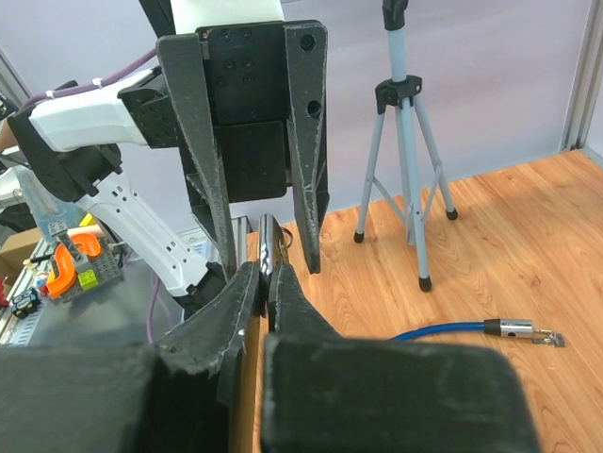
Q: Need the farther of point 329,236 and point 10,260 from the camera.
A: point 10,260
Q: What's the camera's distance to point 438,177 in mm? Digits only.
A: 689
Q: Is the separation between point 315,245 and the camera under 77mm?
A: No.
Q: How far back from the lens is point 155,190 in mm? Digits only.
A: 853
Q: Which is closest to the camera between point 584,178 and point 187,260?
A: point 187,260
Q: Report the point-to-point distance between point 187,260 and point 155,190. Report lengths in mm. Digits only.
A: 333
